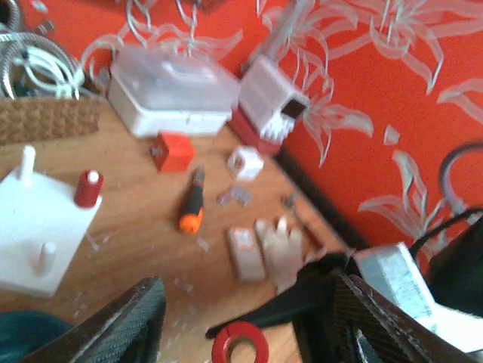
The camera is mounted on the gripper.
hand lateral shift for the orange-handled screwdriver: 3.8 inches left.
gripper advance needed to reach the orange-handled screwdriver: 14.0 inches.
